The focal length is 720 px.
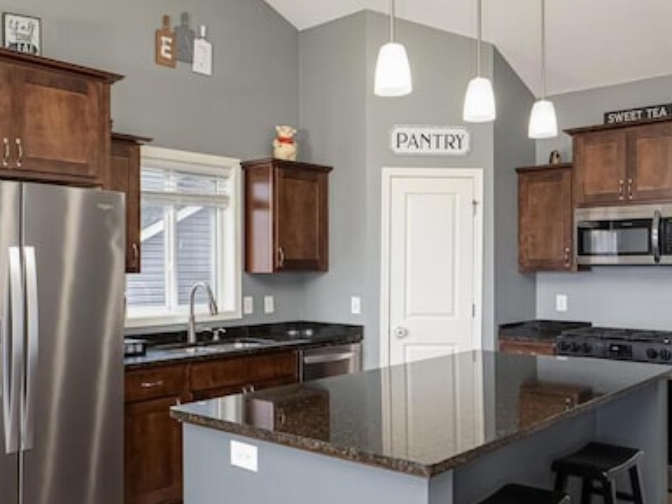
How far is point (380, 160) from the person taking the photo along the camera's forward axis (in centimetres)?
525

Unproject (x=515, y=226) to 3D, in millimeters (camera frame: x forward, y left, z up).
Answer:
(5610, -1407, 198)

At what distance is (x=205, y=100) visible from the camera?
5045 mm

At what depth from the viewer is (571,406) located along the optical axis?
246cm

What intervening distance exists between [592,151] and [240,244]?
2.64 metres

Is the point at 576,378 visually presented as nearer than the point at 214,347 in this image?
Yes

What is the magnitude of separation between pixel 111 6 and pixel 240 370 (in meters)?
2.41

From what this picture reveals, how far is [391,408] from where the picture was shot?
2450mm

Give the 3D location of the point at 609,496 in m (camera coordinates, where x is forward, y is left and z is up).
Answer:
(2.81, -1.08, -0.97)

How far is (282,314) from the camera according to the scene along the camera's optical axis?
5.54 metres

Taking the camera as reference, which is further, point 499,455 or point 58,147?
point 58,147

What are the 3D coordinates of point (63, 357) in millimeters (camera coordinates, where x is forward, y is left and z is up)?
(3321, 1266, -493)

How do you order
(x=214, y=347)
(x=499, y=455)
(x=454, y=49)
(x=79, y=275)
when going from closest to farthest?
(x=499, y=455)
(x=79, y=275)
(x=214, y=347)
(x=454, y=49)

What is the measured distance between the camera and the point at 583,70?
547 cm

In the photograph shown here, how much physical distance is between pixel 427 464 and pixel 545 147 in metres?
4.56

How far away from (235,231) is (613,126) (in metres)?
2.78

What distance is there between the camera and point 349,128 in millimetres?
5372

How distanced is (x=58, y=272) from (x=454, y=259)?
2.95 meters

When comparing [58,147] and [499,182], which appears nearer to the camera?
[58,147]

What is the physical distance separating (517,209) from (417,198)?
2.94ft

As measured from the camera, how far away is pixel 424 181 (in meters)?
5.30

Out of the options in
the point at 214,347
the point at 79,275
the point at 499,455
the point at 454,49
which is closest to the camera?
the point at 499,455

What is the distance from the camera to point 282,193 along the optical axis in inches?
203
